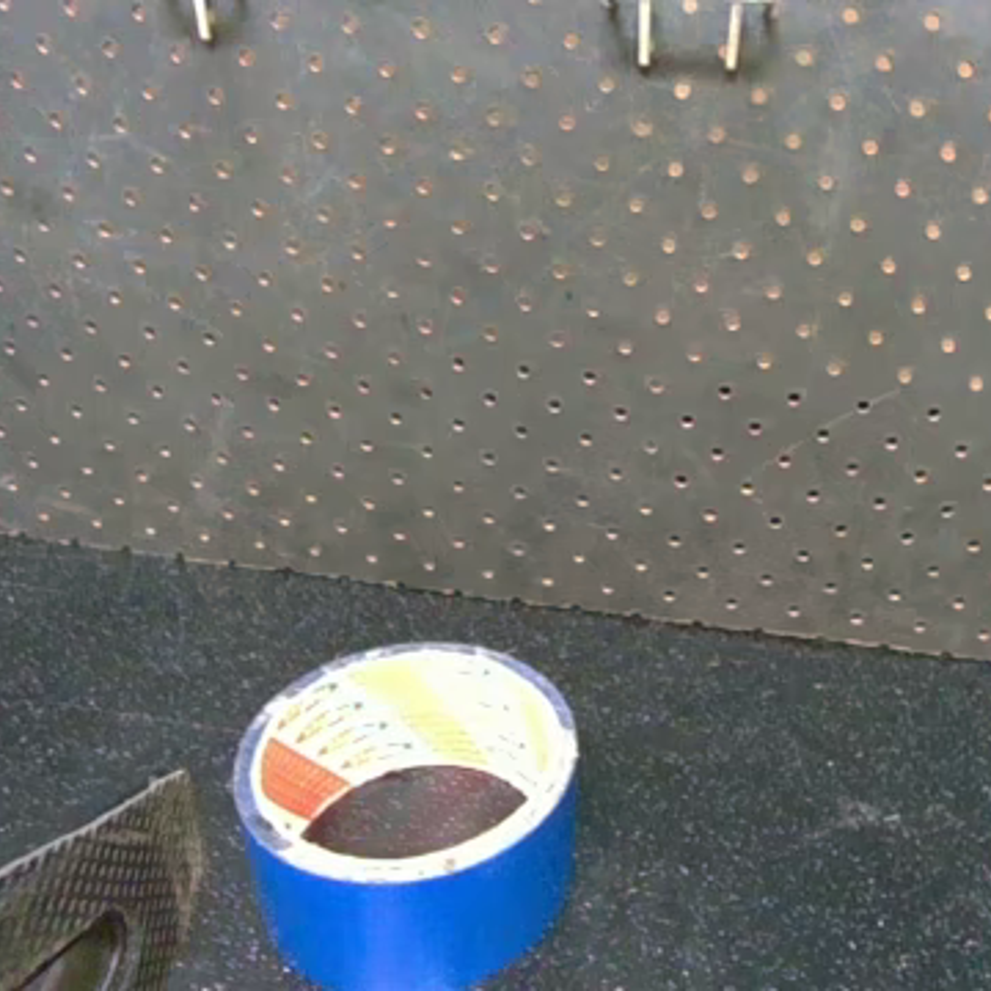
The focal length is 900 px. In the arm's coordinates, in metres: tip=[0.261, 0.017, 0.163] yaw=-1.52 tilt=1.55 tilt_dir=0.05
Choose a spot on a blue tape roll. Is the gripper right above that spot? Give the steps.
Blue tape roll: pixel (411, 810)
Where the gripper would land: below the image
Offset right in the image ≈ -0.061 m
Offset up in the image ≈ 0.131 m
Image right, in the arm's axes = (cos(yaw), sin(yaw)) = (cos(-1.52), sin(-1.52)) = (0.051, -0.999)
Image up, in the arm's axes = (-sin(yaw), cos(yaw)) = (0.999, 0.051)
Move = offset right × image right + offset up × image up = -0.061 × (0.051, -0.999) + 0.131 × (0.999, 0.051) = (0.128, 0.068) m
Goal = tip + move = (0.261, 0.017) + (0.128, 0.068) = (0.389, 0.085) m
Length of the move = √(0.128² + 0.068²) = 0.145 m
Lined up (within 0.02 m)? 0.145 ≥ 0.02, so no
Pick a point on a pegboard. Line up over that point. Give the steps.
Pegboard: pixel (854, 359)
Where the gripper would land: below the image
Offset right in the image ≈ 0.080 m
Offset up in the image ≈ 0.238 m
Image right, in the arm's axes = (cos(yaw), sin(yaw)) = (cos(-1.52), sin(-1.52)) = (0.051, -0.999)
Image up, in the arm's axes = (-sin(yaw), cos(yaw)) = (0.999, 0.051)
Move = offset right × image right + offset up × image up = 0.080 × (0.051, -0.999) + 0.238 × (0.999, 0.051) = (0.242, -0.068) m
Goal = tip + move = (0.261, 0.017) + (0.242, -0.068) = (0.503, -0.051) m
Length of the move = √(0.242² + (-0.068)²) = 0.251 m
Lined up before moving (within 0.02 m)? 0.251 ≥ 0.02, so no
